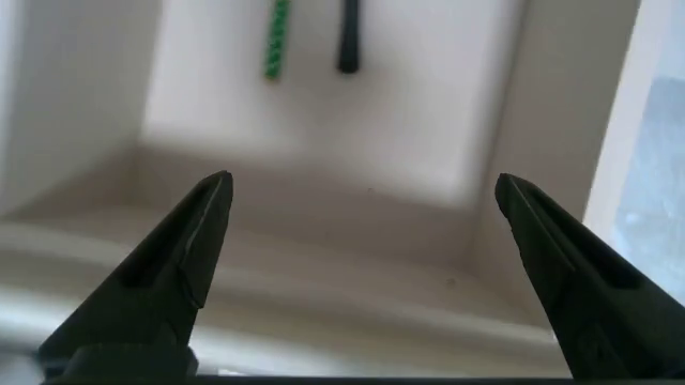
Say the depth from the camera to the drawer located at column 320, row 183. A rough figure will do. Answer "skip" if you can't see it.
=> Approx. 347 mm.
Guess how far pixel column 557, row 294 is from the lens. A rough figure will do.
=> Approx. 89 mm.
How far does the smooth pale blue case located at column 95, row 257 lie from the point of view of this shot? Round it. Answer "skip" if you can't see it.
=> skip
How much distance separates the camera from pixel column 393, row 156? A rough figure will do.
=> Approx. 345 mm.
